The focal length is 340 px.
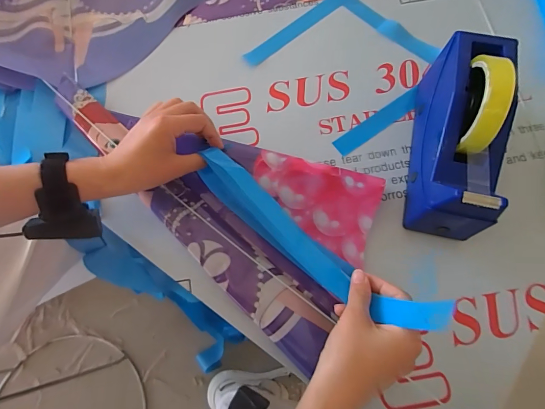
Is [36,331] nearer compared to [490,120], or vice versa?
[490,120]

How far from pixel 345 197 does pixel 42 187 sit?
30.9 cm

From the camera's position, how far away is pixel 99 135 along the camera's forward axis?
0.419m

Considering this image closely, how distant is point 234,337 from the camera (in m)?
0.775

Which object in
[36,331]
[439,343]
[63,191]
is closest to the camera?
[63,191]

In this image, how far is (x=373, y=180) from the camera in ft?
1.297

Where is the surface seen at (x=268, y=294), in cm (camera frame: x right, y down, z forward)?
(-0.4, 9.5, 35.7)

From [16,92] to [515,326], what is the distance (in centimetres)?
67.2

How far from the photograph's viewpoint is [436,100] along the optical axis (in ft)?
1.269

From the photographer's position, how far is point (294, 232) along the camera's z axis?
0.369 metres

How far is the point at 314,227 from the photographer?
0.392 m

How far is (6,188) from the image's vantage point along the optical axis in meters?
0.296

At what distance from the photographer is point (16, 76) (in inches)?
17.36

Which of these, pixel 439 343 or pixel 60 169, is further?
pixel 439 343

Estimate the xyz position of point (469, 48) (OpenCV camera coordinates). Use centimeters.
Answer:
(20.6, -16.3, 36.2)

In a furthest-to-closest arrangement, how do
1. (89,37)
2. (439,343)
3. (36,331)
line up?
(36,331), (89,37), (439,343)

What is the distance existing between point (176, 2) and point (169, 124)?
0.886 feet

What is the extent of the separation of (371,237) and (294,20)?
33.3 cm

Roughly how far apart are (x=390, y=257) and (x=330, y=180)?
0.374 feet

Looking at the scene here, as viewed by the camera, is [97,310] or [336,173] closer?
[336,173]

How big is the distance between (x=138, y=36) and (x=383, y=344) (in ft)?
1.676

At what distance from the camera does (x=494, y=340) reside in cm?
36.3

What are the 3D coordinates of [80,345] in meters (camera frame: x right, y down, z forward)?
(-0.455, 0.333, 0.787)
